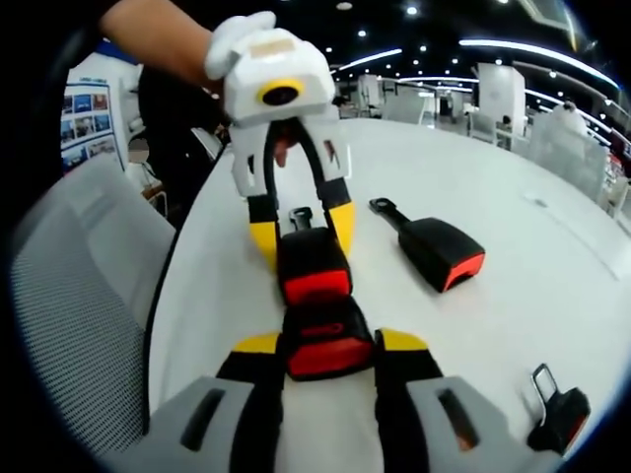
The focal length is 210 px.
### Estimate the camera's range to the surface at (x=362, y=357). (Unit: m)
0.10 m

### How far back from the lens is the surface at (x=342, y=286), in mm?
136 mm

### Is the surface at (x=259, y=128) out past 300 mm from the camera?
No

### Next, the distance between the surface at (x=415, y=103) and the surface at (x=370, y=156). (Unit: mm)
1129 mm

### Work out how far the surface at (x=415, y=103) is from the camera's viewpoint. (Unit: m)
1.11 m

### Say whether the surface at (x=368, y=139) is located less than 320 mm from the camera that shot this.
No

